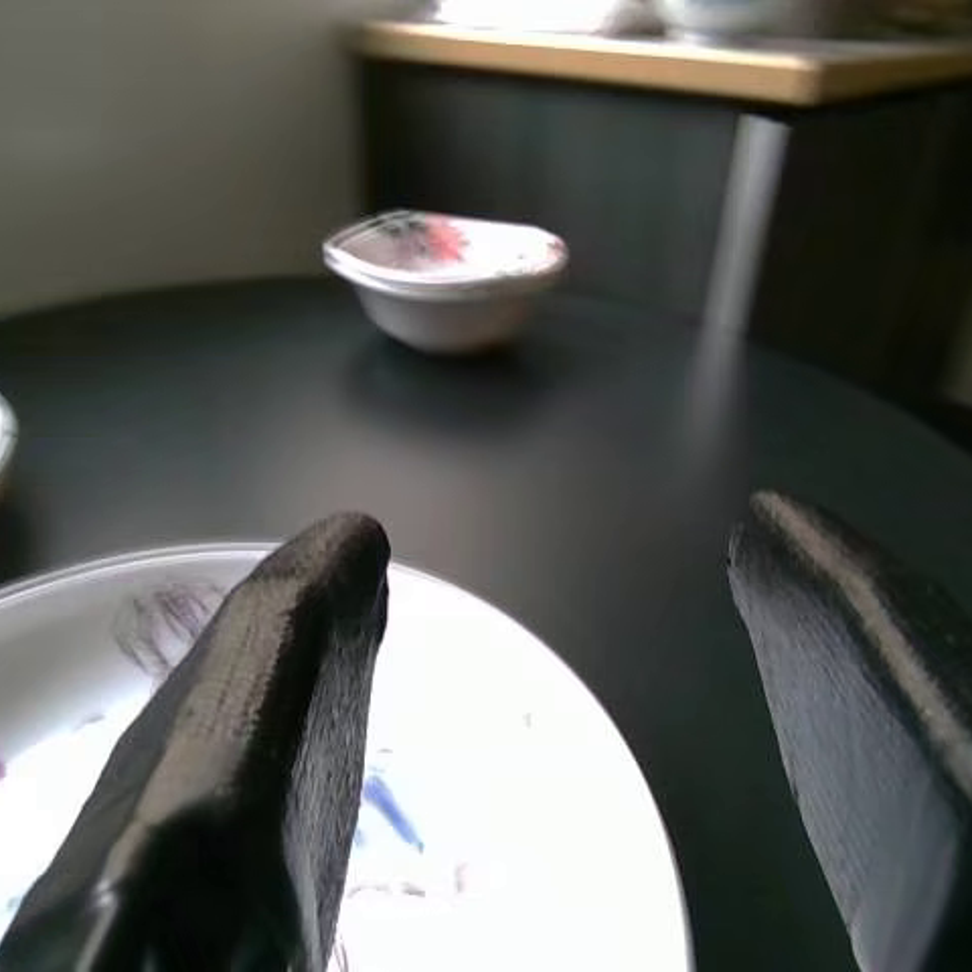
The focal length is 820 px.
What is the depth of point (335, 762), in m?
0.073
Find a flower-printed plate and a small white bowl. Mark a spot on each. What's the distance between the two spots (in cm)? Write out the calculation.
Flower-printed plate: at (511, 851), depth ≈ 17.3 cm
Small white bowl: at (452, 284), depth ≈ 41.4 cm
Gap across the image ≈ 17.8 cm
Depth gap = 41.4 - 17.3 = 24.1 cm
Total distance = √(gap across the image² + depth gap²) = √(17.8² + 24.1²) = 30.0 cm
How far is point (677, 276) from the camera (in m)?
0.561
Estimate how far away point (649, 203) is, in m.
0.557
